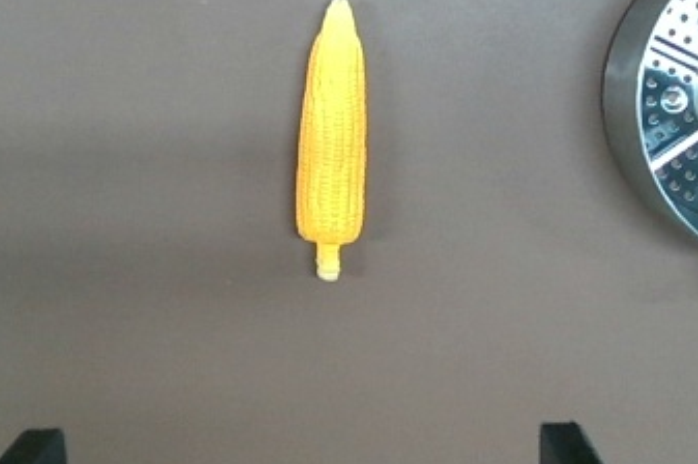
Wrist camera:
1. How far ahead along the tool axis is the corn @ (334, 123) from the TCP? Tell me briefly.
Roughly 0.410 m.
2. Measure how far the corn @ (334, 123) sits above or below the gripper's centerline in the wrist view. Tell me briefly.
A correction of 0.029 m up.
